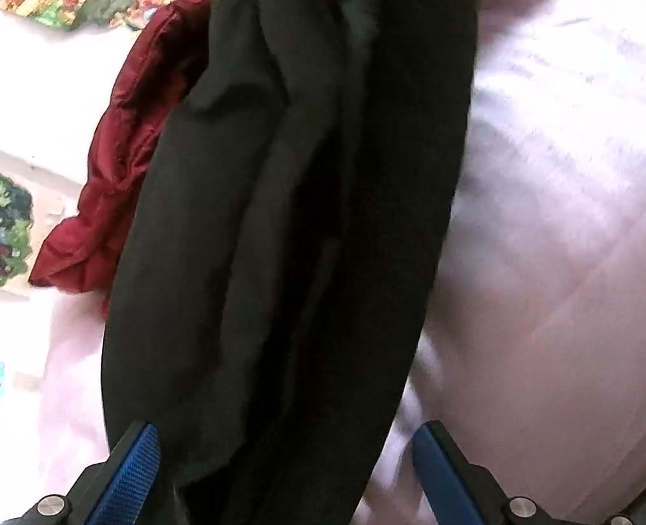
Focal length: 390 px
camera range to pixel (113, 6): 57.4 centimeters
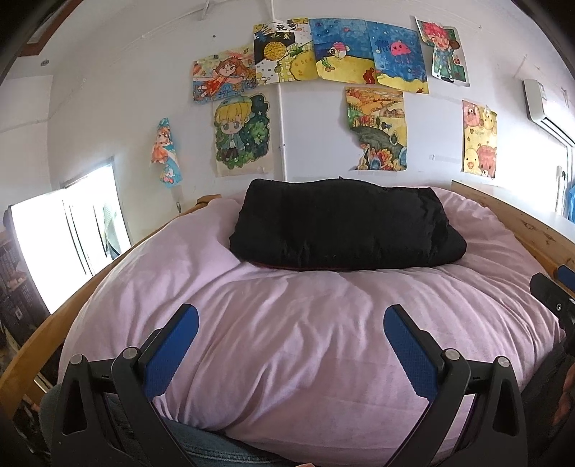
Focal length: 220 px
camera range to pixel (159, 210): 99.1 centimeters
